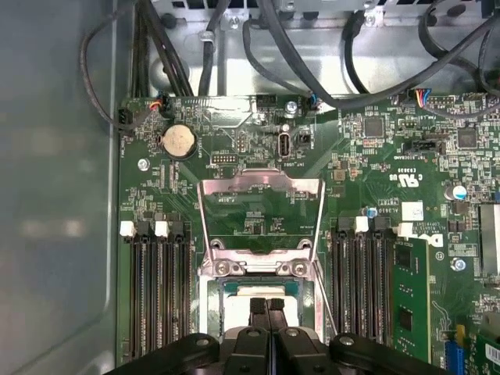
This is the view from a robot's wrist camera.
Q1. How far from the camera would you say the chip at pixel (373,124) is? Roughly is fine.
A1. 0.19 m

